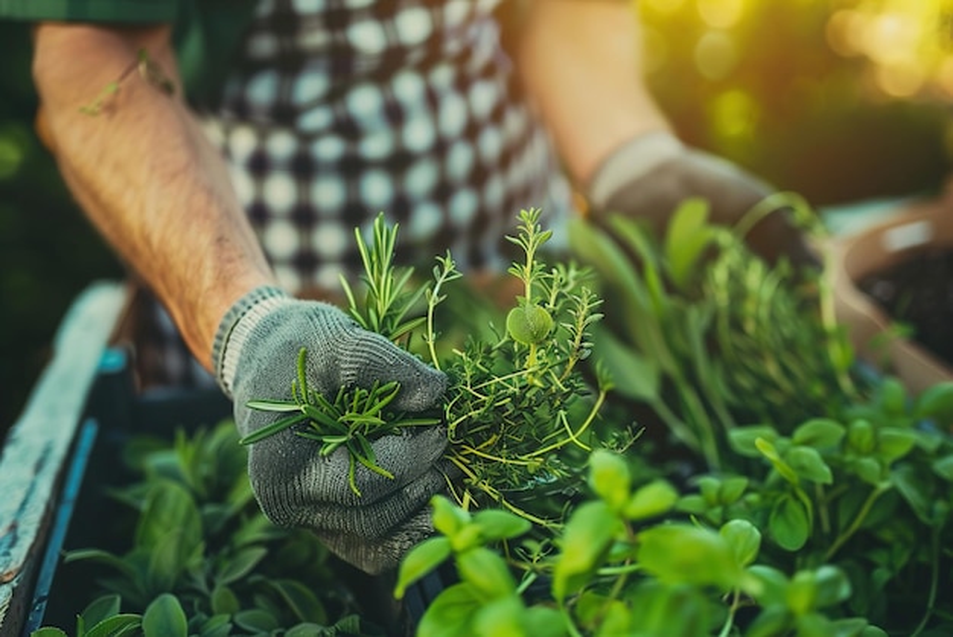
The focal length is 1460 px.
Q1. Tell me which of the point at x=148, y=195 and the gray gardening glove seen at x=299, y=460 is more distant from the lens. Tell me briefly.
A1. Looks like the point at x=148, y=195.

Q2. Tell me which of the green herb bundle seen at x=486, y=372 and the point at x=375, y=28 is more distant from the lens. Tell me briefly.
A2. Looks like the point at x=375, y=28.

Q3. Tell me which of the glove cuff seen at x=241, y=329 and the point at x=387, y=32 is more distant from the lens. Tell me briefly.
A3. Looks like the point at x=387, y=32.

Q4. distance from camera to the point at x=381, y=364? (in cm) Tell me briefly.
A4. Around 65.6cm.

